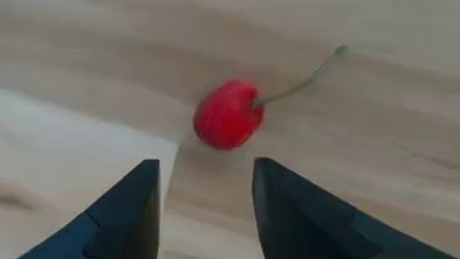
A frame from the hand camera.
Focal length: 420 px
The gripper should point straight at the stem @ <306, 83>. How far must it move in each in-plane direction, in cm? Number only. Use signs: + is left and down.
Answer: -3.6, -1.3
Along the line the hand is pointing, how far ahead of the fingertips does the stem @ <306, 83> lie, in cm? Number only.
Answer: 4.1
